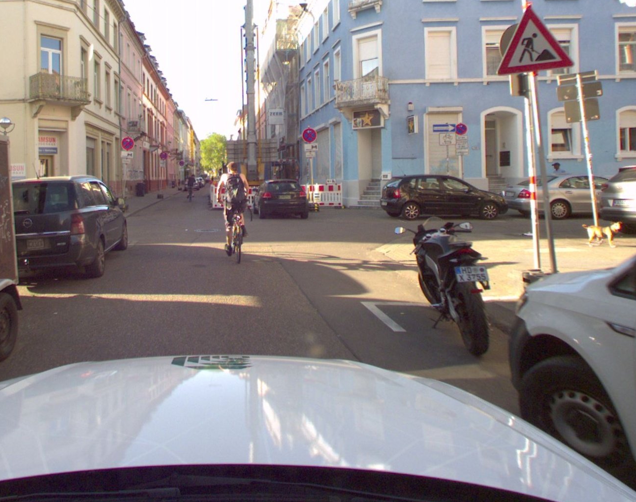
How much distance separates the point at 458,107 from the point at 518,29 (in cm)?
1507

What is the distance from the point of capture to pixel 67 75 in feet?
58.9

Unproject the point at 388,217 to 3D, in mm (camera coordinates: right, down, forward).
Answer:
(2256, -1203, 17284)

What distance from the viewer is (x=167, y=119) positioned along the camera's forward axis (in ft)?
184

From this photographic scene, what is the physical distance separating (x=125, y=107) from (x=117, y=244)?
2366 centimetres

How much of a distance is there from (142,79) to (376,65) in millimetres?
23932

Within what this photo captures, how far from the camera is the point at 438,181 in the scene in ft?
54.6

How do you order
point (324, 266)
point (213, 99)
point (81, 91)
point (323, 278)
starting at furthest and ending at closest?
point (213, 99), point (81, 91), point (324, 266), point (323, 278)

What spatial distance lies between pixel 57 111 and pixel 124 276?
1464cm

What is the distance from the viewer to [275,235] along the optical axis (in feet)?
39.4

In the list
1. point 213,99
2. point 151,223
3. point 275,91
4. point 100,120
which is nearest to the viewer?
point 151,223

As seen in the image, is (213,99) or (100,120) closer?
(100,120)

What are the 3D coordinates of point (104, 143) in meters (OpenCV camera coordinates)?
(-11.70, -5.70, 24.19)

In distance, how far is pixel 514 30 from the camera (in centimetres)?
580

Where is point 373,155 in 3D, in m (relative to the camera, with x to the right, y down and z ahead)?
(2.38, -4.20, 21.93)

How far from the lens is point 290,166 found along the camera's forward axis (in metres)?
35.2

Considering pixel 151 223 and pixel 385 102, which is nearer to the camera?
pixel 151 223

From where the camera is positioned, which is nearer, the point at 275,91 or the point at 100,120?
the point at 100,120

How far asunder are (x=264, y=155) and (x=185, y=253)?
69.8ft

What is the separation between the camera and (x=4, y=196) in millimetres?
4202

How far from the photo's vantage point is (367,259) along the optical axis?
30.9 ft

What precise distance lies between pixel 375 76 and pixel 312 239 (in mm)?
10275

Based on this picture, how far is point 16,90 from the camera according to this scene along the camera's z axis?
1654 centimetres
